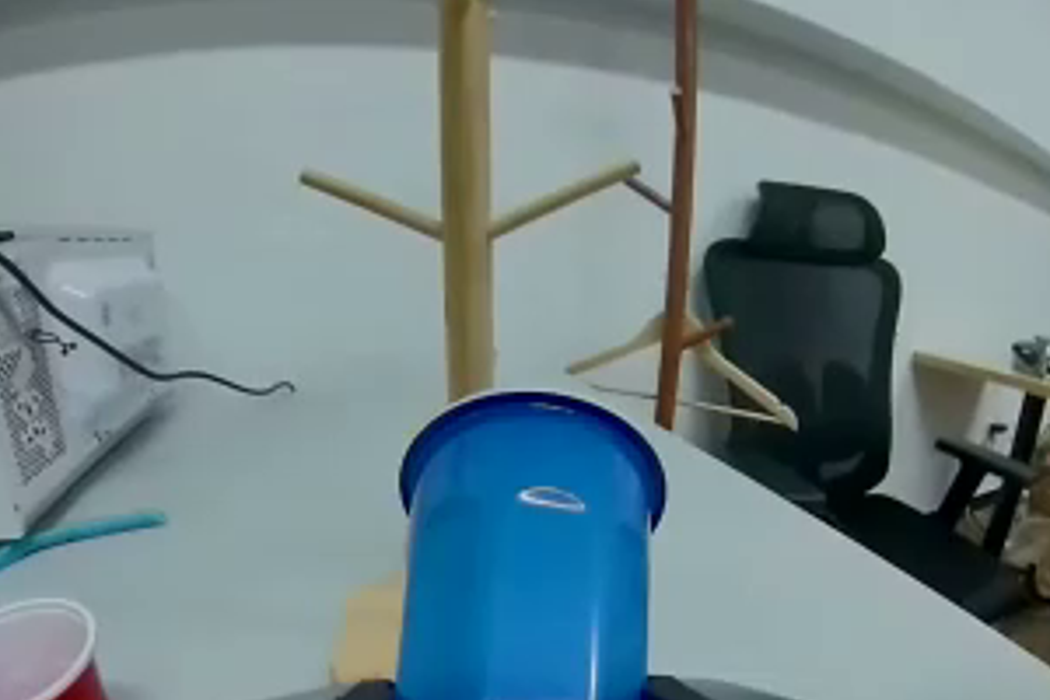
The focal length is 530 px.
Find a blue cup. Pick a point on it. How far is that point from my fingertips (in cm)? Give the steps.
Where the fingertips would meet: pixel (550, 667), depth ≈ 11.0 cm
Blue cup: pixel (523, 586), depth ≈ 9.4 cm
Forward = object depth - fingertip depth = 9.4 - 11.0 = -1.6 cm
Right of the fingertips ≈ -0.6 cm
Down from the fingertips ≈ -2.4 cm
Total distance = sqrt(forward^2 + right^2 + down^2) = sqrt((-1.6)^2 + (-0.6)^2 + (-2.4)^2) = 2.9 cm
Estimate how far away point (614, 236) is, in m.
1.028
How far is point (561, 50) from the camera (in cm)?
88.2
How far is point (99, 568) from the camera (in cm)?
32.9
